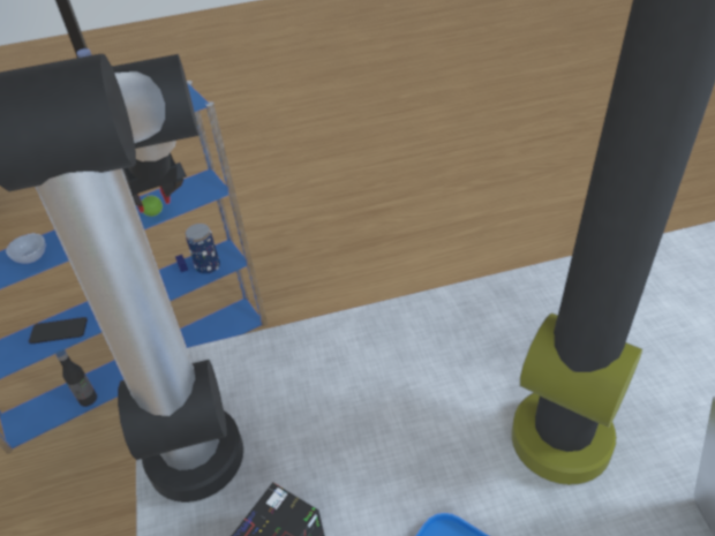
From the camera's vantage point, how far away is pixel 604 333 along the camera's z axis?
2.076ft

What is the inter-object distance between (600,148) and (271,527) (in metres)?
0.496

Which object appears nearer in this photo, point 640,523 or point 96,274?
point 96,274

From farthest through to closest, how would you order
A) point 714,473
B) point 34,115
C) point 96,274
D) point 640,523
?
point 640,523 > point 714,473 > point 96,274 > point 34,115

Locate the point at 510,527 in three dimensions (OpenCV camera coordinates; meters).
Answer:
(0.174, 0.296, 0.743)

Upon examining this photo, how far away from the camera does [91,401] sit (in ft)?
6.715

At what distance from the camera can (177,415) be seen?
0.713 metres

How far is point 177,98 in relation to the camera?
70.1 centimetres

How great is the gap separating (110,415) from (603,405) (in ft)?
5.702

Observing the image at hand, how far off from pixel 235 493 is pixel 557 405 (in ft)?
1.305

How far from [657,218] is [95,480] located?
1.785m

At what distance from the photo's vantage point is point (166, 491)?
2.542 ft

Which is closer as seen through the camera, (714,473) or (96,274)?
(96,274)

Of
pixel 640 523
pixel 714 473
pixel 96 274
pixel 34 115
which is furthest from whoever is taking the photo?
pixel 640 523

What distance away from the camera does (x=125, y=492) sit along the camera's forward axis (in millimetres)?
1831

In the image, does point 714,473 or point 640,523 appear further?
point 640,523

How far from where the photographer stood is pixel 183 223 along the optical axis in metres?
2.718

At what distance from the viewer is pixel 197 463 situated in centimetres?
78.3

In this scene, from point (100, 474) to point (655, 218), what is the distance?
178.3 cm

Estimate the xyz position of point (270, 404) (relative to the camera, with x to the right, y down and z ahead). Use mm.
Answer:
(-120, 187, 888)

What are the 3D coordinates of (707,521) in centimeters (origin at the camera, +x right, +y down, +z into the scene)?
(38.8, 28.1, 72.7)

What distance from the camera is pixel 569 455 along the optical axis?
2.508 ft
